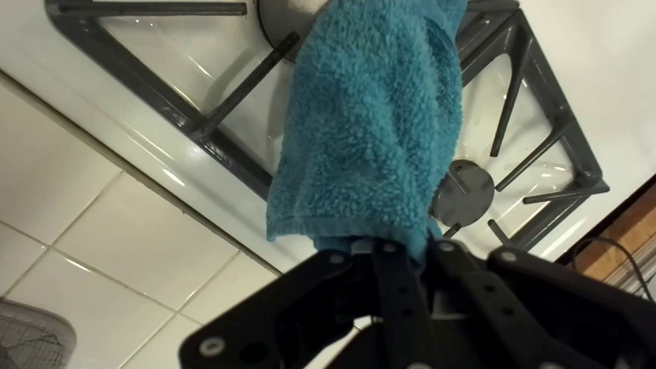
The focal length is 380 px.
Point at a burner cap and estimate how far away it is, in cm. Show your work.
Location: (458, 208)
Endpoints: (447, 226), (479, 167)
Apparent size = sqrt((479 - 447)^2 + (226 - 167)^2) = 67 px
Actual size ≈ 6.6 cm
Distance = focal length * actual size / apparent size = 380 * 6.6 / 67 = 37.4 cm
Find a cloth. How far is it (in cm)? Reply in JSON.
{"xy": [374, 121], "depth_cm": 13.6}
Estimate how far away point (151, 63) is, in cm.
26.4
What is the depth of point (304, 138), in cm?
15.0
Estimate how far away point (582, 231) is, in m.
0.439
